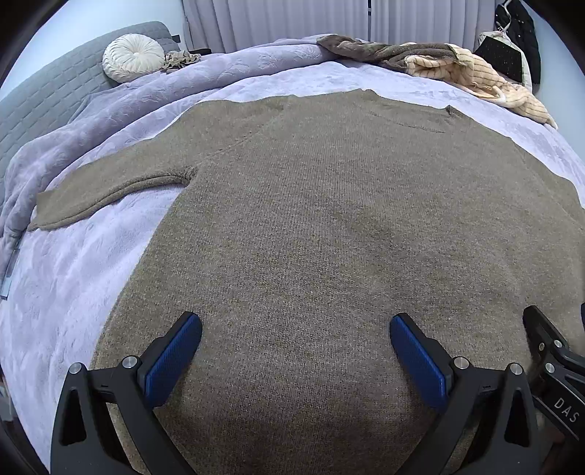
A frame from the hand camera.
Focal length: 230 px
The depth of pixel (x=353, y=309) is 3.7 in.
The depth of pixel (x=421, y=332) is 3.0 in.
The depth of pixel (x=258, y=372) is 3.2 in.
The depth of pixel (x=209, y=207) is 5.5 in.
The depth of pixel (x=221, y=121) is 8.1 in.
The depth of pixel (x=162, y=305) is 4.0 in.
